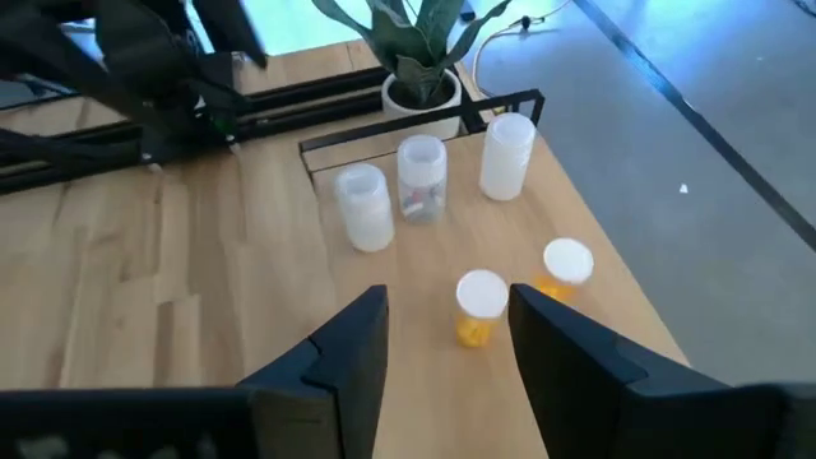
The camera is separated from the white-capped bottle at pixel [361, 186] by 259 millimetres.
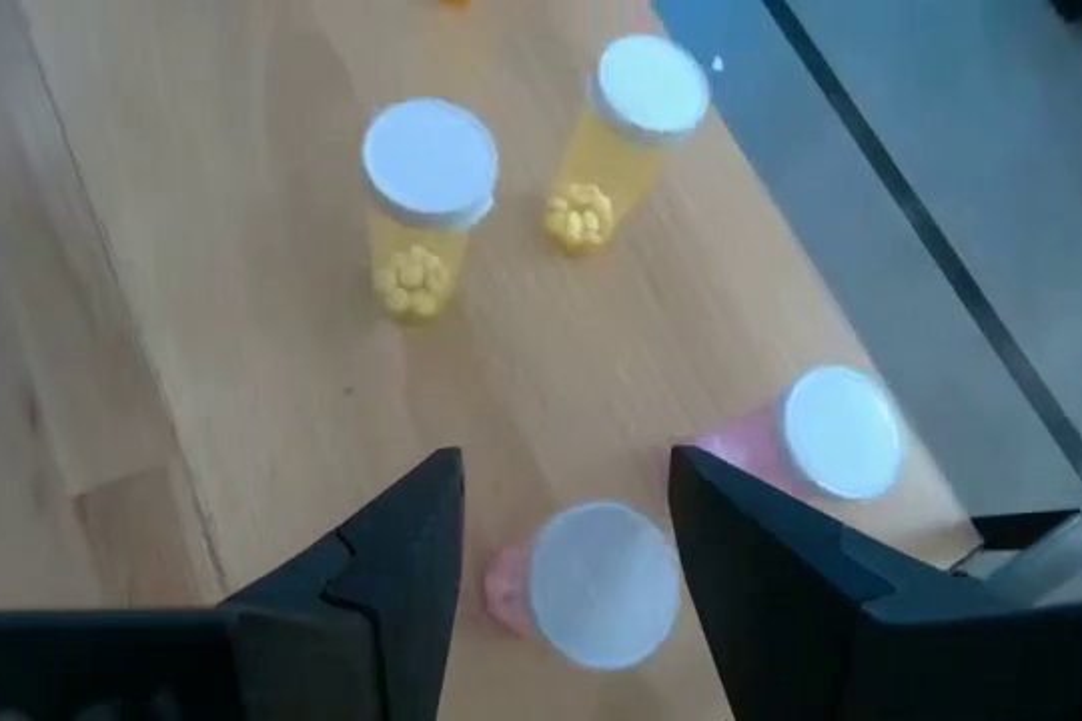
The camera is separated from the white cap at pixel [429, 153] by 126 millimetres.
